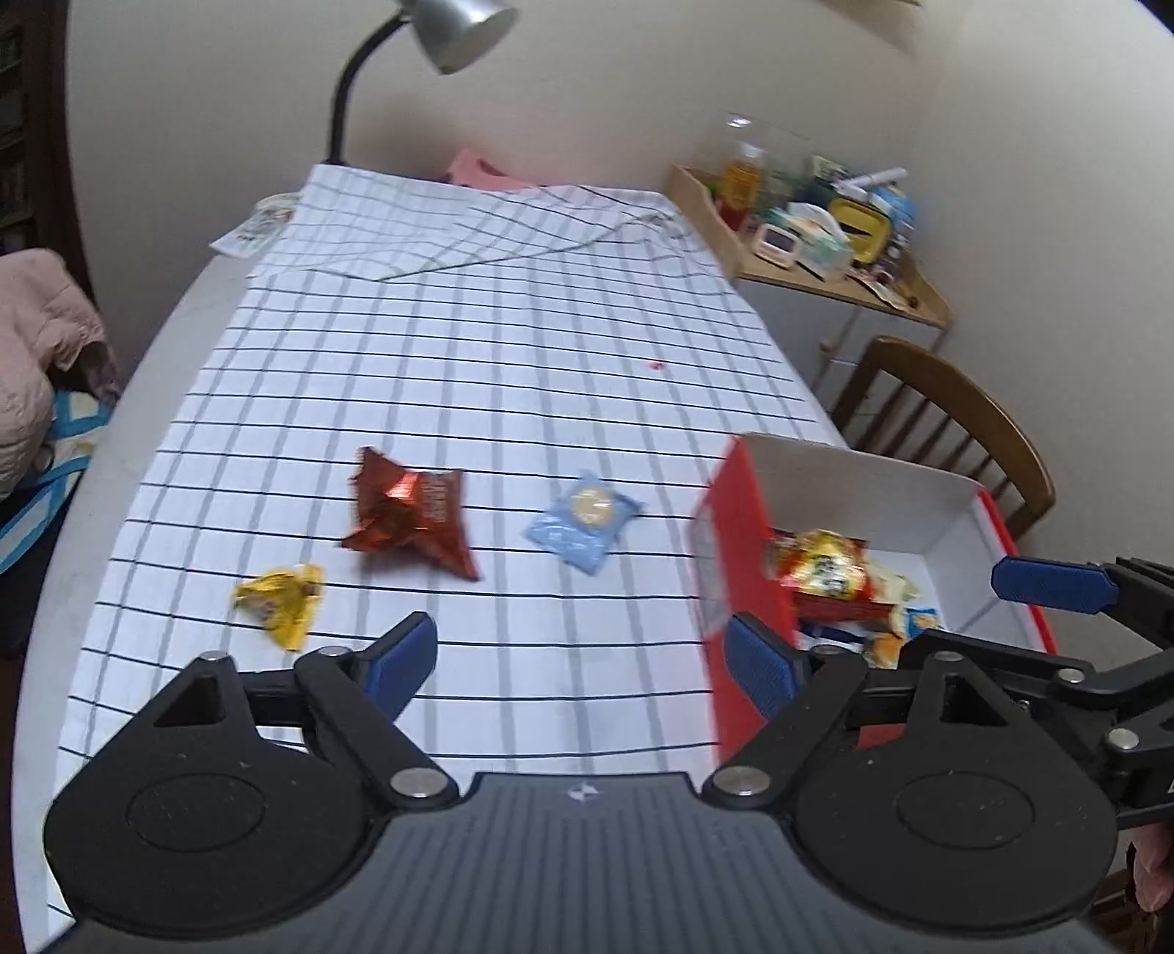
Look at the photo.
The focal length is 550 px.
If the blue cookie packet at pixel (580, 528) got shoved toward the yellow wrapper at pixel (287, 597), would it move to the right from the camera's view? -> no
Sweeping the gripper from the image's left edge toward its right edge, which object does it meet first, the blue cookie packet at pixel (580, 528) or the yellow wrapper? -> the yellow wrapper
